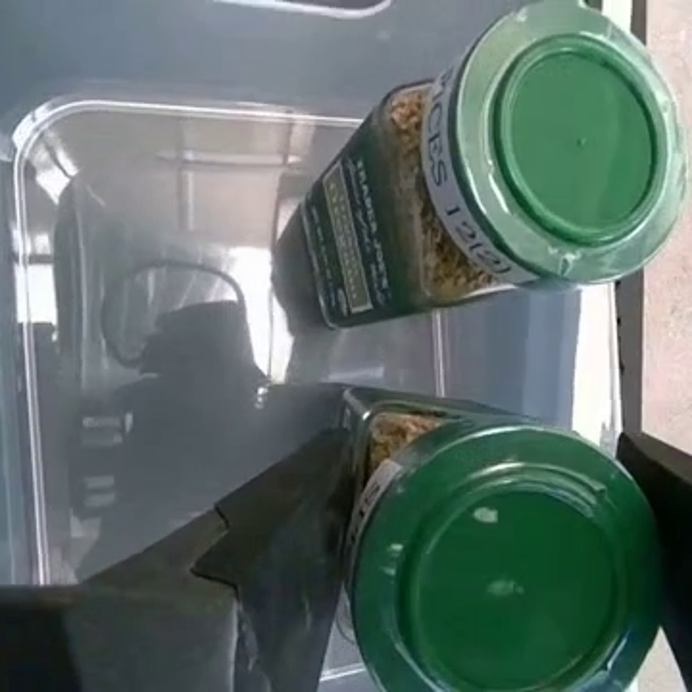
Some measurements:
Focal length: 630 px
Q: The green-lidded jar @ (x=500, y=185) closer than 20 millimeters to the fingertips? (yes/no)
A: No
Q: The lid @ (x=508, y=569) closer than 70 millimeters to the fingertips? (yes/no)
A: Yes
